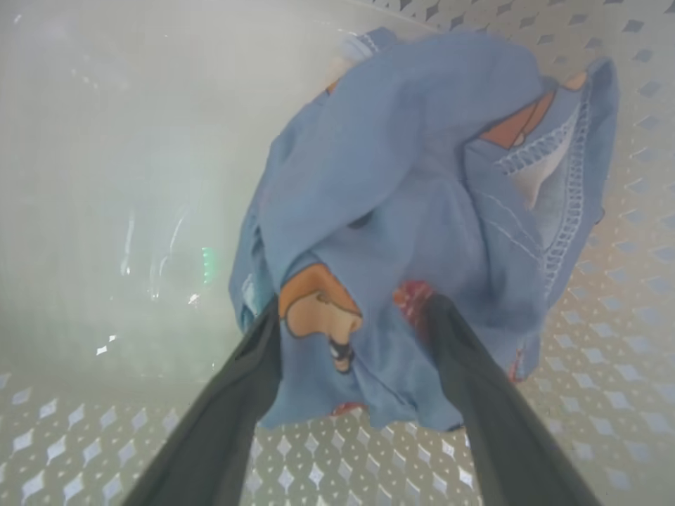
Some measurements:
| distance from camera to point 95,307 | 162 millimetres |
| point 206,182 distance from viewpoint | 163 millimetres |
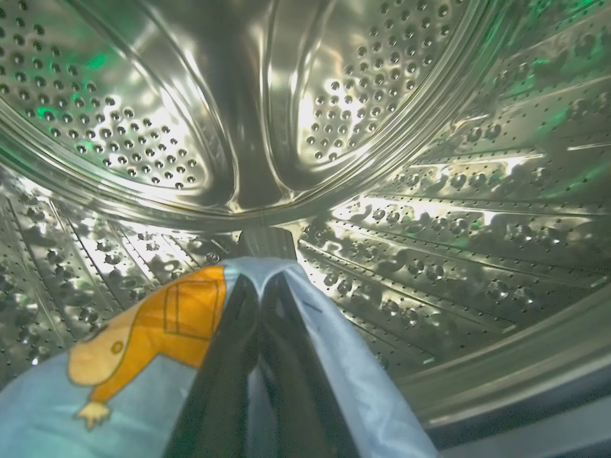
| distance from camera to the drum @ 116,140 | 307 millimetres |
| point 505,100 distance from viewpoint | 274 millimetres |
